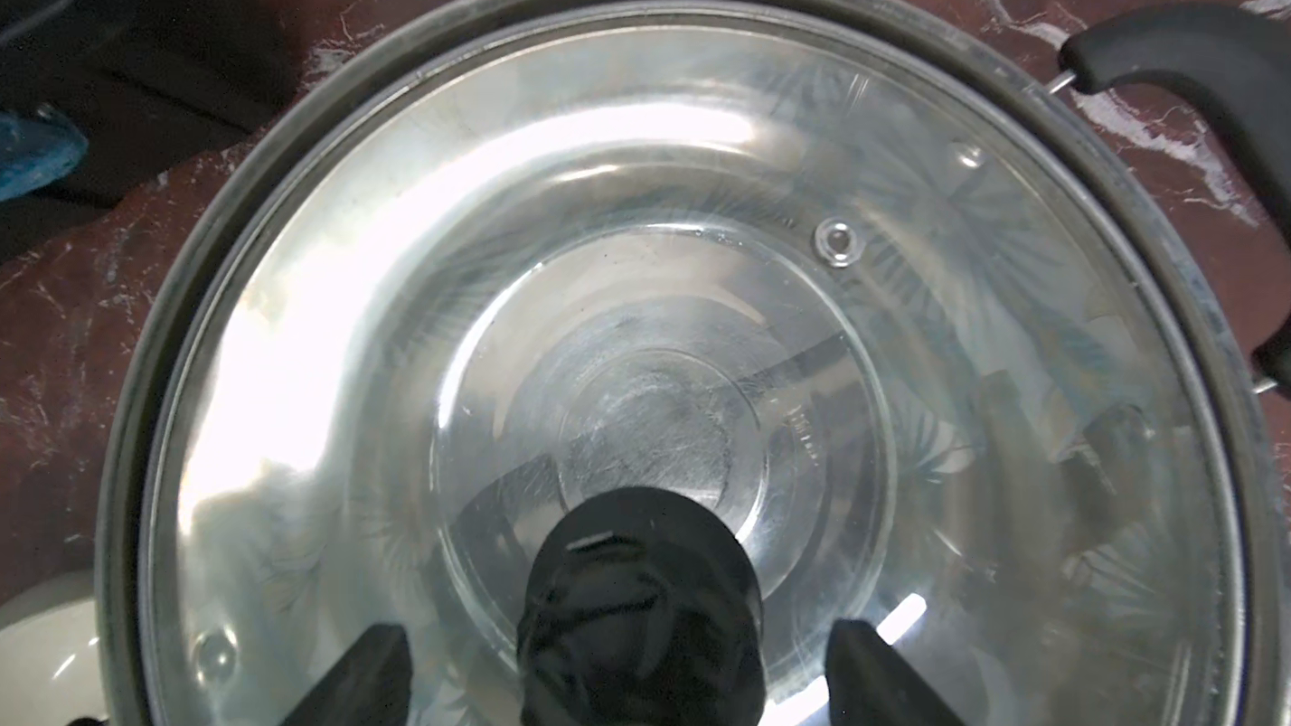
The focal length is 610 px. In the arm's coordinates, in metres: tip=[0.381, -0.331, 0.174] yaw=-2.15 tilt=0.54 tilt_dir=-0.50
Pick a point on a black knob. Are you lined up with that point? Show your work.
Black knob: pixel (636, 664)
Where the gripper would land: (617, 644)
Error right in the picture ~ 0.003 m
Error up in the picture ~ -0.001 m
Picture right, in the arm's axes = (cos(yaw), sin(yaw)) = (cos(-2.15), sin(-2.15)) = (-0.547, -0.837)
Picture up, in the arm's axes = (-sin(yaw), cos(yaw)) = (0.837, -0.547)
Move = error right * picture right + error up * picture up = 0.003 * (-0.547, -0.837) + (-0.001) * (0.837, -0.547) = (-0.002, -0.002) m
New position = tip + move = (0.381, -0.331) + (-0.002, -0.002) = (0.379, -0.333) m
Distance to move = sqrt((-0.002)**2 + (-0.002)**2) = 0.003 m
Lined up (within 0.02 m)? 0.003 < 0.02, so yes
